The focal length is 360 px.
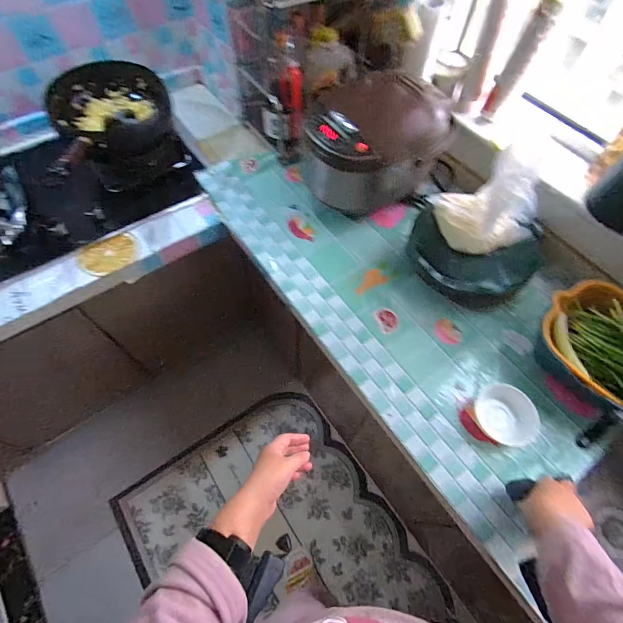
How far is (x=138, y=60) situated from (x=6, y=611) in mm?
1798

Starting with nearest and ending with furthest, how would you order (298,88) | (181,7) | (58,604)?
(298,88), (181,7), (58,604)

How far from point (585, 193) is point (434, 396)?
0.601 m

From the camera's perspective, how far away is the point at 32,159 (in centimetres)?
101.0

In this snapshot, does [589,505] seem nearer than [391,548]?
Yes

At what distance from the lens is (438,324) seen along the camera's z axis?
2.651ft

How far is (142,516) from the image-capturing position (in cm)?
129.9

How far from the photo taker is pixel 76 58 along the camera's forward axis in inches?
40.16

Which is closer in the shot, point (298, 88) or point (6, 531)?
point (298, 88)

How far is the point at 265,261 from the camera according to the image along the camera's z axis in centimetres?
88.5

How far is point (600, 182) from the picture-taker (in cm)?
79.9

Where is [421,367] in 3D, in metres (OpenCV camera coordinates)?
(0.233, 0.119, 0.762)

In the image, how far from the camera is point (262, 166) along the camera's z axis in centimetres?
103.0

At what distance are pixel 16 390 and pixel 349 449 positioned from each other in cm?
122.2

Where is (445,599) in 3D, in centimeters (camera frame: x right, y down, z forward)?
(42.8, 92.3, 115.3)

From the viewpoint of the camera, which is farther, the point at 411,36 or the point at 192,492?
the point at 192,492

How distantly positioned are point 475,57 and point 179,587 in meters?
1.182

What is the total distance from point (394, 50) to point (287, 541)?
1.571 m

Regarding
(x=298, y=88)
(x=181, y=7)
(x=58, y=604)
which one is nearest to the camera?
(x=298, y=88)

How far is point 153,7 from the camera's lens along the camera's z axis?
1.045m

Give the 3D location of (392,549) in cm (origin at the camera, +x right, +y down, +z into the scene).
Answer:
(28.2, 83.2, 125.8)

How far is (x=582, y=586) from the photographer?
39.9 centimetres
